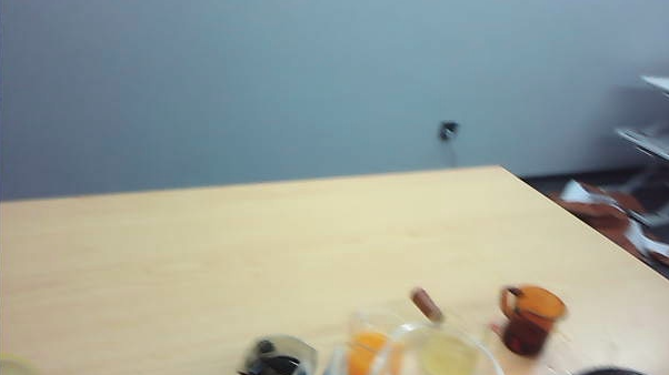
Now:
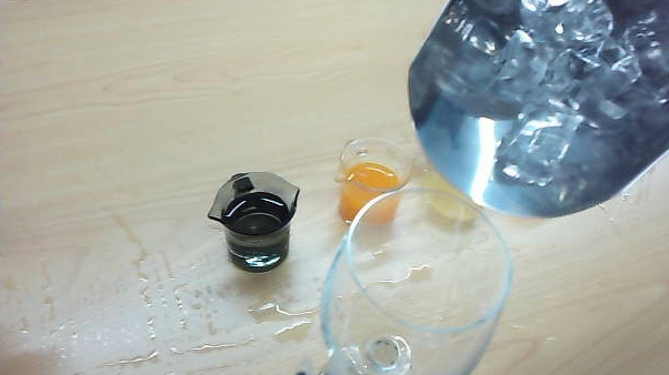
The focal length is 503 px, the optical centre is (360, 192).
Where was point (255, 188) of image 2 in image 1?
[275, 349]
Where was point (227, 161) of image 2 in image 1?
[246, 331]
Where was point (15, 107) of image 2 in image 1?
[63, 283]
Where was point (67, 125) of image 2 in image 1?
[108, 299]
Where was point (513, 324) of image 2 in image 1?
out of view
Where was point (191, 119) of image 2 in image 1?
[216, 295]
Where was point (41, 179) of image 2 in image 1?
[81, 344]
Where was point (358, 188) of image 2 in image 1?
[366, 350]
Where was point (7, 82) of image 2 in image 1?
[58, 263]
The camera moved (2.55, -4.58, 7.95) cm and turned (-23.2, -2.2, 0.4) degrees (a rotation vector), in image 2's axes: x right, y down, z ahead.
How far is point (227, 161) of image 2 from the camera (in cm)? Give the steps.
Same point in image 1: (246, 331)
Lens distortion: small
Without the rotation = (246, 331) rotated by (23.2, 2.2, -0.4) degrees = (269, 124)
Shift in x = 269 - 227 = 42 px
Pixels from centre = 269 - 360 = -91 px
Depth = (focal length * move right - pixels from centre * move ahead) / shift = (503 * 2.55 - (-91) * 7.95) / 42 = (1282.65 - (-723.45)) / 42 = 2006.1 / 42 = 47.8 cm
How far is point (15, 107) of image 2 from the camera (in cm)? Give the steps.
Same point in image 1: (63, 283)
Lens distortion: small
Without the rotation = (63, 283) rotated by (23.2, 2.2, -0.4) degrees = (86, 79)
Shift in x = 86 - 15 = 71 px
Pixels from centre = 86 - 360 = -274 px
Depth = (focal length * move right - pixels from centre * move ahead) / shift = (503 * 2.55 - (-274) * 7.95) / 71 = (1282.65 - (-2178.3)) / 71 = 3460.95 / 71 = 48.7 cm
